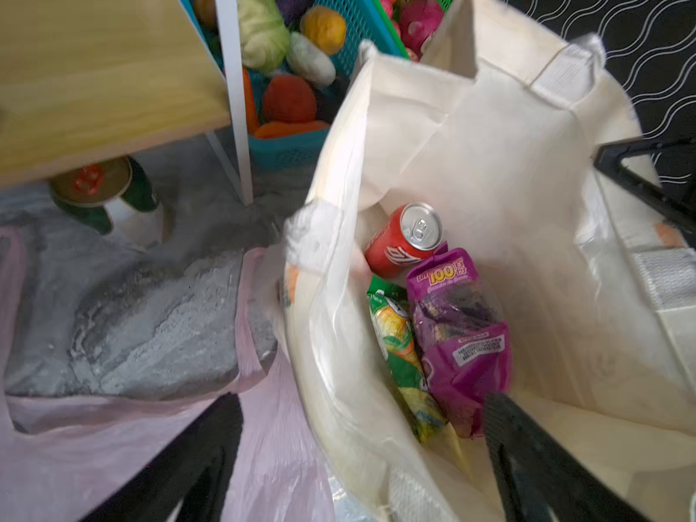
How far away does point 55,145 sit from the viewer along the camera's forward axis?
19.7 cm

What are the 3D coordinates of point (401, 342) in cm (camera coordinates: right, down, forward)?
(5.6, 7.8, 30.2)

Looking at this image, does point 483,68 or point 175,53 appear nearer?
point 483,68

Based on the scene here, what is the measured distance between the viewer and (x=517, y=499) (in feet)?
0.258

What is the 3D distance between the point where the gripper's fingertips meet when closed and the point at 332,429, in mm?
69

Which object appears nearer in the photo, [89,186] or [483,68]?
[483,68]

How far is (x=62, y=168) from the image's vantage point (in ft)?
0.662

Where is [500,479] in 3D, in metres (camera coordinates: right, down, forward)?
(0.045, 0.060, 0.087)

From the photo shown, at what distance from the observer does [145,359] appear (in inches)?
12.57

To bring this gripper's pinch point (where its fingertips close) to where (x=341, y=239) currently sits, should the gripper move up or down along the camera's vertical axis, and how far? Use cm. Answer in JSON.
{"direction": "up", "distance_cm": 5.8}

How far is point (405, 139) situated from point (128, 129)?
0.675 feet

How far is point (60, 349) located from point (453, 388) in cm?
37.4

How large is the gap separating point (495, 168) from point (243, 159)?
250mm

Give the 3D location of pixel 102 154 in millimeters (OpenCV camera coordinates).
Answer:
(-170, -70, 209)

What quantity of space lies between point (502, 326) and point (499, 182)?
13.2 cm

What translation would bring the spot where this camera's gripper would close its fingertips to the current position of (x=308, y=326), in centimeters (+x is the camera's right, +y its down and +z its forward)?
(-2.6, -1.4, 6.2)

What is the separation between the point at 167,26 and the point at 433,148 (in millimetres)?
255

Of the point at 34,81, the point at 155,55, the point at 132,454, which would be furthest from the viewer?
the point at 132,454

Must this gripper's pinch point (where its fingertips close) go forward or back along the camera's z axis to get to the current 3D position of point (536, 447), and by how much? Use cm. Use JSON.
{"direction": "back", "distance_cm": 2.9}

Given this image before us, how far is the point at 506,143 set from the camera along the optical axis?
25.0 centimetres

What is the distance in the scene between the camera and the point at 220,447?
89 millimetres

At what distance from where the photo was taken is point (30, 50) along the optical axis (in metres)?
0.208

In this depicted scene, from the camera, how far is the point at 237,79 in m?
0.206

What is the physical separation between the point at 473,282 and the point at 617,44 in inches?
18.15

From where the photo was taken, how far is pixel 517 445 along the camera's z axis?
76 millimetres

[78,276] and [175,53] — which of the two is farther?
[78,276]

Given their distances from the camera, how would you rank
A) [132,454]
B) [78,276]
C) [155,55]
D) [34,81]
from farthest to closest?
[78,276] → [132,454] → [155,55] → [34,81]
